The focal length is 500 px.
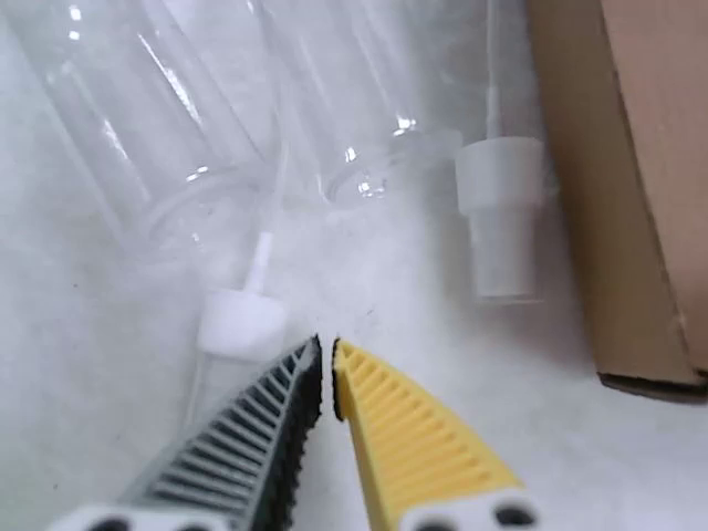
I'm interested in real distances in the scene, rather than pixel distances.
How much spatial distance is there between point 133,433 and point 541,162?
0.547 feet

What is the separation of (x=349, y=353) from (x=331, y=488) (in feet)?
0.25

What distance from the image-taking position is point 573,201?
17.4 cm

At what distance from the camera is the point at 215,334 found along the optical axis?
0.568 ft

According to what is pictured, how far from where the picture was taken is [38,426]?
0.17m

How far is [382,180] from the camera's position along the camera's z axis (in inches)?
7.25

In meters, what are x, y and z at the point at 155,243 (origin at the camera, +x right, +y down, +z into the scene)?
(-0.071, -0.008, 0.182)

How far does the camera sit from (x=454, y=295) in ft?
0.59

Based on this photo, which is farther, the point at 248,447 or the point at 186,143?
the point at 186,143

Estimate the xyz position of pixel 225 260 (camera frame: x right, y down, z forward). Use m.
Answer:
(-0.047, -0.002, 0.183)

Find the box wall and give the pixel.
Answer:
(637, 187)

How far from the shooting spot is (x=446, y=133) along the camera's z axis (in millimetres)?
186

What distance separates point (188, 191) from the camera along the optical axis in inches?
7.14

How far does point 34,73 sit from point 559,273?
208 mm

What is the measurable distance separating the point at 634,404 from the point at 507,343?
0.05 meters

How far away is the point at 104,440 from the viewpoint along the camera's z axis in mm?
174

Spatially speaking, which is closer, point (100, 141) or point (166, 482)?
point (166, 482)
